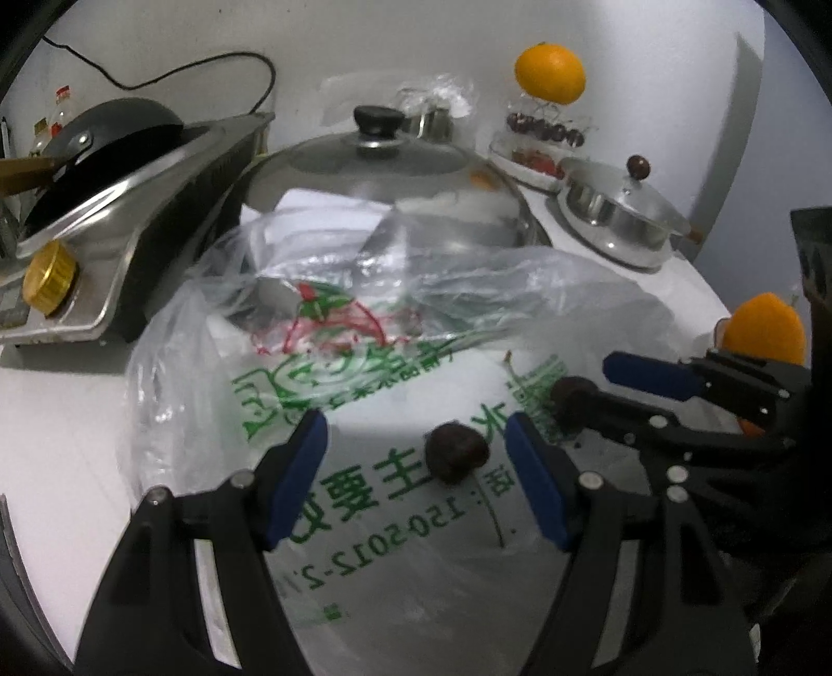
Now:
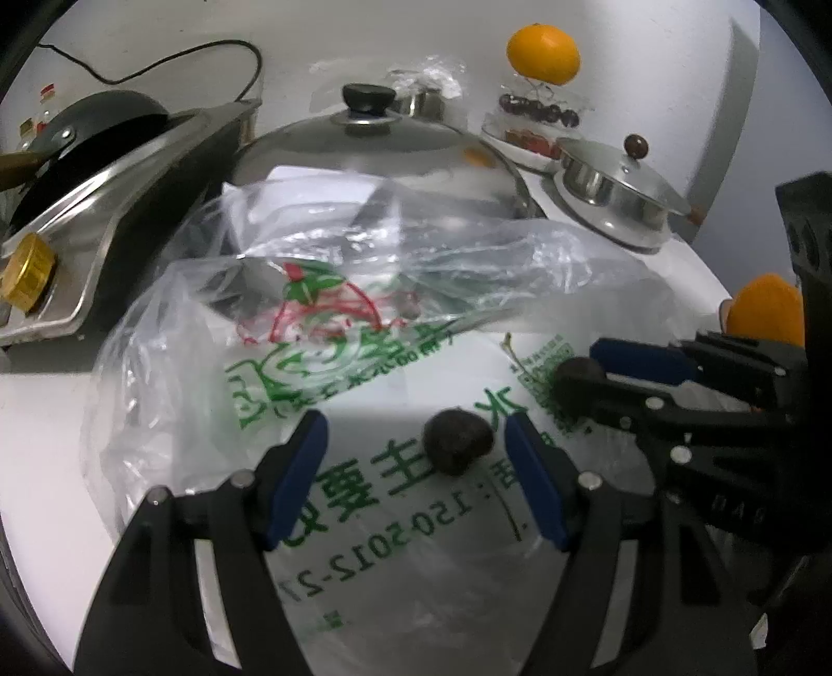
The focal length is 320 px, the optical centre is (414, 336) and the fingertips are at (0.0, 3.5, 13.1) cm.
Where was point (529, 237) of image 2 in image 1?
[526, 263]
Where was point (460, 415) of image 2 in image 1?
[457, 428]
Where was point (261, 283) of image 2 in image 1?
[275, 299]
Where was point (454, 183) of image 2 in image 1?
[460, 206]
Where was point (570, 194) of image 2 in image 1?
[573, 214]
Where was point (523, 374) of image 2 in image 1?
[519, 390]
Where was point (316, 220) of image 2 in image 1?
[328, 246]
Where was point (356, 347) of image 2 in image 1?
[363, 361]
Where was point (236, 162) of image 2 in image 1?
[251, 179]
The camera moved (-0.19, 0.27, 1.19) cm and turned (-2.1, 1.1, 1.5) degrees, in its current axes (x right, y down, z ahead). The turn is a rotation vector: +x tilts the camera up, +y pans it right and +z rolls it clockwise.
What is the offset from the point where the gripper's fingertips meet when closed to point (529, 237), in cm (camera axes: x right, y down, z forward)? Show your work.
Match in image 1: (526, 263)
Lens distortion: too large to triangulate
Depth by eye ≈ 12.7 cm
Right of the camera ≈ 4.9 cm
Down from the camera ≈ -4.3 cm
Offset = (right, down, depth) - fingertips = (4.9, -4.3, 12.7) - (0.0, 3.5, 13.1) = (4.9, -7.8, -0.4) cm
Between the fingers? no
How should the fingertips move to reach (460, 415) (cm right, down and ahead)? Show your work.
Match in image 1: (457, 428)
Lens distortion: small
Without the rotation = (457, 428) rotated by (2.1, -1.1, -1.5) degrees = (453, 414)
Parallax in x = 453 - 460 = -7 px, too small to triangulate
Depth by eye ≈ 12.0 cm
Right of the camera ≈ 1.8 cm
Down from the camera ≈ 3.1 cm
Offset = (right, down, depth) - fingertips = (1.8, 3.1, 12.0) - (0.0, 3.5, 13.1) = (1.8, -0.4, -1.1) cm
Between the fingers? yes
